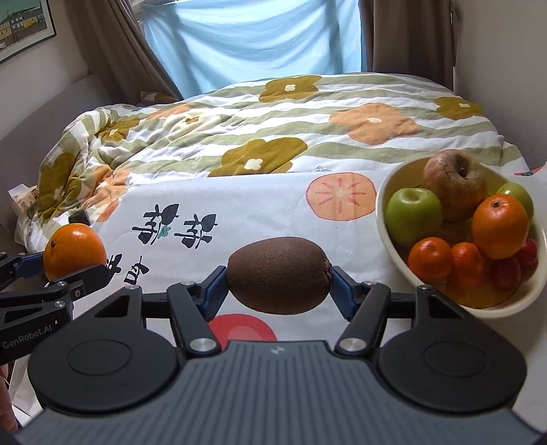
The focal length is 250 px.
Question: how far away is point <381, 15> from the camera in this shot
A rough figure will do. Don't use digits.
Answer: ninety-three centimetres

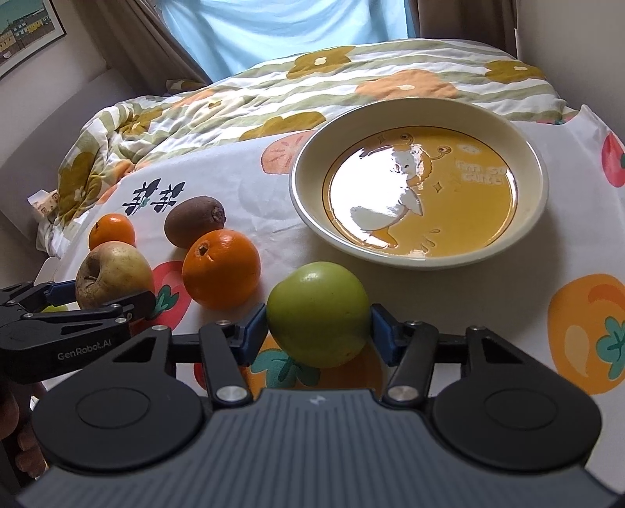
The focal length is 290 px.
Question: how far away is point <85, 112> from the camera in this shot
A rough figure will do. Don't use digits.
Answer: one hundred five centimetres

